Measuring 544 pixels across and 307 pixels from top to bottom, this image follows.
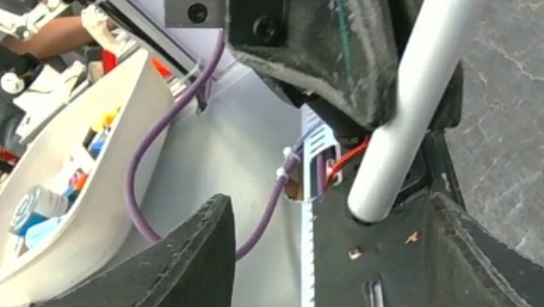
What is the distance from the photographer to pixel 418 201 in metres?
0.40

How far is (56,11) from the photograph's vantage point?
125.6cm

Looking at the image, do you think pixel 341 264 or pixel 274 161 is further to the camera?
pixel 274 161

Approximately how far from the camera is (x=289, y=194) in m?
0.52

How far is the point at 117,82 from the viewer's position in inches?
35.96

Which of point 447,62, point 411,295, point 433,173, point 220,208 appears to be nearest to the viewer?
point 447,62

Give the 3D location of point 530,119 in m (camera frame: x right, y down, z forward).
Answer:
(0.167, -0.022, 0.375)

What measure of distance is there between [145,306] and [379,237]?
33.7cm

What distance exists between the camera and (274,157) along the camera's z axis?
58.1 centimetres

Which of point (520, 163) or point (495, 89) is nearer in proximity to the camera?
point (520, 163)

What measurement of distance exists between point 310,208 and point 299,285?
2.77 inches

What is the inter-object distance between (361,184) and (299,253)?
0.34 metres

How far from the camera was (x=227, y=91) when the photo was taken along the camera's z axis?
30.25 inches

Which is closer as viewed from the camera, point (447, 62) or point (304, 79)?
point (447, 62)

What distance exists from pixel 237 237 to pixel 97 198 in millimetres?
198

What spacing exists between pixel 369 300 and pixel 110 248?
38.2 centimetres

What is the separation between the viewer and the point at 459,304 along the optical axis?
0.10 metres

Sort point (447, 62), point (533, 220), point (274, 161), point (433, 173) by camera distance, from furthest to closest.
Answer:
point (274, 161) > point (433, 173) > point (533, 220) > point (447, 62)

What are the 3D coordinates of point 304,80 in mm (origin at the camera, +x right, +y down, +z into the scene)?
(8, -17, 142)

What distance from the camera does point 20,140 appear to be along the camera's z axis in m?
1.39

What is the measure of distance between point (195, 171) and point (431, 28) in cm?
60.3

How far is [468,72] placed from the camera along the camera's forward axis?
453mm

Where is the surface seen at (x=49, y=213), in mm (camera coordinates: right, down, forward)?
(-256, 70, 738)
